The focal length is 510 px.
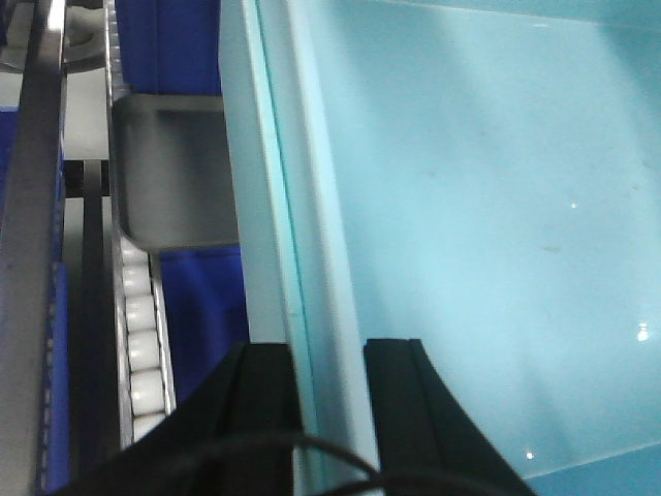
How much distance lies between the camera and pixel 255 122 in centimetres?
15.4

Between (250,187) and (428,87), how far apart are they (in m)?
0.12

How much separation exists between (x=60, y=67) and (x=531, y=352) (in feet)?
1.62

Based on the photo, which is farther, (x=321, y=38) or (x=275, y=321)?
(x=321, y=38)

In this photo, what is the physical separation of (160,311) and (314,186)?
0.35 metres

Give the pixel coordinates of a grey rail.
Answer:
(32, 258)

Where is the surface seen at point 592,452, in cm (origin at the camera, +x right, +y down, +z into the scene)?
(11.9, 9.8, 22.2)

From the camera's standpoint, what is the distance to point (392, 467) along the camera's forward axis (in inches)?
2.79

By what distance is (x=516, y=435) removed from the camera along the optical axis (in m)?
0.21

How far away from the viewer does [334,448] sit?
10.7cm

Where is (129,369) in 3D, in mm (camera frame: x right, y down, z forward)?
(-148, 113, 401)

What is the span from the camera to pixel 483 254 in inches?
8.98

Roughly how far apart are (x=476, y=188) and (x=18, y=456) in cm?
29.2

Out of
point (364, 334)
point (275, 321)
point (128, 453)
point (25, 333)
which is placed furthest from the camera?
point (25, 333)

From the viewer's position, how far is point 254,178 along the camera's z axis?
16.2 centimetres

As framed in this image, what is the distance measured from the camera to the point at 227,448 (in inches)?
3.03

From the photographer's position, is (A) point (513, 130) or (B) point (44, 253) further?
(B) point (44, 253)

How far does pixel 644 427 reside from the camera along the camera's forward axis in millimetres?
232
